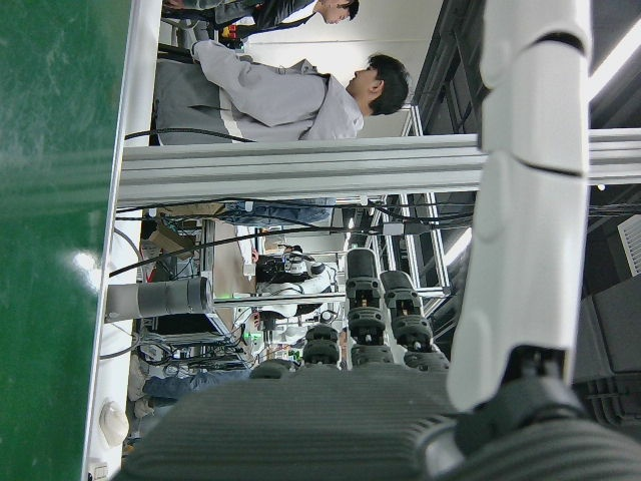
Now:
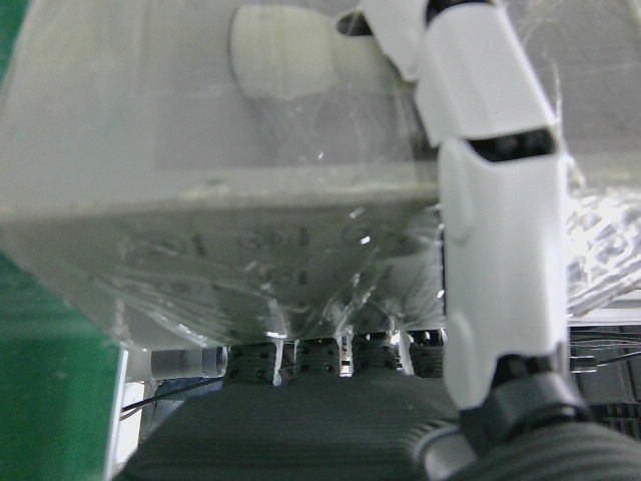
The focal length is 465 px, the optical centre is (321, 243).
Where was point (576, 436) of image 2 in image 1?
on the gripper
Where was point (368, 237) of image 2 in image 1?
out of view
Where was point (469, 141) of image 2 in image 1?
moved
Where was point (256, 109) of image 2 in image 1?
out of view
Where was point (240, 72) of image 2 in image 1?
out of view
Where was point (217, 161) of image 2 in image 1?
out of view
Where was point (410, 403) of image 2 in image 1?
on the gripper
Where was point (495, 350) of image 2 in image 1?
moved
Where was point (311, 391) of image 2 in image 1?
on the gripper
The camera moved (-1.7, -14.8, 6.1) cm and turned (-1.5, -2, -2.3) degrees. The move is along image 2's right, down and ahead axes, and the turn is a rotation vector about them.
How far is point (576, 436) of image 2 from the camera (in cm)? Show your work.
Same point in image 1: it moves with the camera, so can't triangulate
Depth by eye ≈ 6.3 cm
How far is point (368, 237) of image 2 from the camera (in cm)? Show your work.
Same point in image 1: out of view, so can't triangulate
Depth by eye ≈ 9.8 cm
